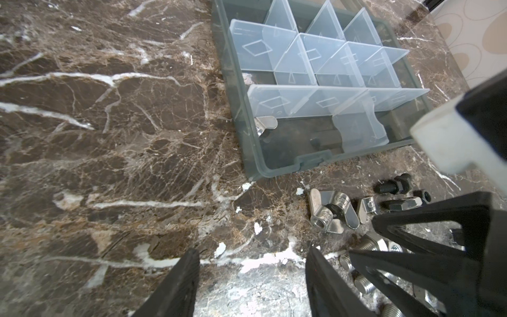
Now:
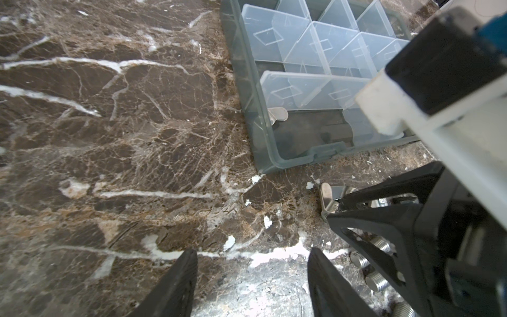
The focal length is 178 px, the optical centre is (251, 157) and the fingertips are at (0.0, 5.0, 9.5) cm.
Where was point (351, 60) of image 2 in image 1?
[340, 67]
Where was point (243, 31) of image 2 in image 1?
[231, 45]
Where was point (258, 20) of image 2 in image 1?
[246, 33]
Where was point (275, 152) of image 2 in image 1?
[262, 163]
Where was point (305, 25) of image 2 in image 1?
[293, 37]
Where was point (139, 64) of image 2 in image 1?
[131, 77]
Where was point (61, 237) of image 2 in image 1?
[55, 248]
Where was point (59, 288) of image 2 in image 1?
[53, 298]
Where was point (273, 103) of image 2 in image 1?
[262, 112]
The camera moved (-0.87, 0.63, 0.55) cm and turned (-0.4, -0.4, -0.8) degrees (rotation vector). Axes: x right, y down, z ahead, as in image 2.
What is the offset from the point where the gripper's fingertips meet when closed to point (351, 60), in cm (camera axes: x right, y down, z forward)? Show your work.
Same point in image 1: (340, 67)
Lens distortion: small
Without the rotation = (340, 67) rotated by (0.4, 0.4, 0.8) degrees = (343, 66)
Disparity in x = 343 - 351 = -8 px, too small to triangulate
Depth by eye ~ 22.0 cm
Right of the camera ~ 12.4 cm
Down from the camera ~ -11.3 cm
From the fingertips = (right, down, depth) - fingertips = (12.4, -11.3, 22.0) - (0.0, 5.0, 9.5) = (12.4, -16.3, 12.5) cm
Between the fingers? no
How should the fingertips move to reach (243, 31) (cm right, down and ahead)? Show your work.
Same point in image 1: (231, 45)
Lens distortion: small
Without the rotation = (231, 45) rotated by (0.4, 0.4, 0.8) degrees = (234, 43)
Disparity in y = 43 - 31 = 12 px
Pixels from centre = 43 - 157 = -114 px
Depth = (focal length * move down - pixels from centre * move ahead) / disparity = (178 * 0.63 - (-114) * 0.55) / 12 = (112.14 - (-62.7)) / 12 = 174.84 / 12 = 14.6 cm
Right of the camera ~ -0.6 cm
Down from the camera ~ -9.7 cm
From the fingertips = (right, down, depth) - fingertips = (-0.6, -9.7, 14.6) - (0.0, 5.0, 9.5) = (-0.6, -14.7, 5.1) cm
Between the fingers? no
